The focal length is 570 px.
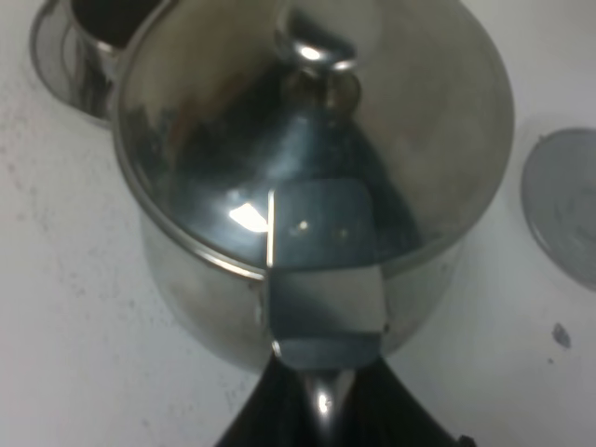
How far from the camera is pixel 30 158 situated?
0.247 metres

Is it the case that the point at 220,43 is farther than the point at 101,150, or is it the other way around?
the point at 101,150

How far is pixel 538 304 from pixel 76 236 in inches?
8.32

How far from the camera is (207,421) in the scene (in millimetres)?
220

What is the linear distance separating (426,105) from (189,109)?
56 millimetres

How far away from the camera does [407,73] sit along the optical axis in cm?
13.5

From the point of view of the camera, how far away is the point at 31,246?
0.233 m

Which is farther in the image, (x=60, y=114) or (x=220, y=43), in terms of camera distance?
(x=60, y=114)

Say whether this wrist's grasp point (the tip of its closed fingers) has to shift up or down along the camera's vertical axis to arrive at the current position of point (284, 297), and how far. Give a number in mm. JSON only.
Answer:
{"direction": "up", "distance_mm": 19}

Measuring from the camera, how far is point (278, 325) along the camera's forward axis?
0.086 metres

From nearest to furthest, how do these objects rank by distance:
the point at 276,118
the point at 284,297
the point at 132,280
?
the point at 284,297, the point at 276,118, the point at 132,280

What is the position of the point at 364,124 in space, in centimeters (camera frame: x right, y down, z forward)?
(1.5, -2.3, 12.8)

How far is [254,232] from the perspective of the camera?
0.123 meters

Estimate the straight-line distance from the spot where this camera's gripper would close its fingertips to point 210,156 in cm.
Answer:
5.1

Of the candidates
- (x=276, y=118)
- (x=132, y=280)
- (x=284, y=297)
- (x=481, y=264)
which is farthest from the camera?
(x=481, y=264)

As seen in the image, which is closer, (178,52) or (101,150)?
(178,52)

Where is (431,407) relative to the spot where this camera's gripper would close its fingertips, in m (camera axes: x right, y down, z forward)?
(0.053, 0.047, 0.121)

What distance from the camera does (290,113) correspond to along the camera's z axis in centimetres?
12.6

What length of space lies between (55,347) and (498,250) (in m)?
0.202

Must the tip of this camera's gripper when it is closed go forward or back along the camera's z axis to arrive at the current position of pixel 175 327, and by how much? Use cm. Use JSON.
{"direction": "forward", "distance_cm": 11.1}

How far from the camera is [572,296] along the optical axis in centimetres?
27.7

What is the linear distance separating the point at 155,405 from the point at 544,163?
227 millimetres

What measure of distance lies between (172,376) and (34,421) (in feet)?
0.164

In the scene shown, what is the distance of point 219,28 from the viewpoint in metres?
0.136

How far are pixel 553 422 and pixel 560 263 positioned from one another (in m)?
0.206

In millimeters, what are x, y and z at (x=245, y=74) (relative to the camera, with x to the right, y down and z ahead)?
(-13, -34, 130)

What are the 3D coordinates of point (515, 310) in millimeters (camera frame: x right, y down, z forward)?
(101, 40, 267)
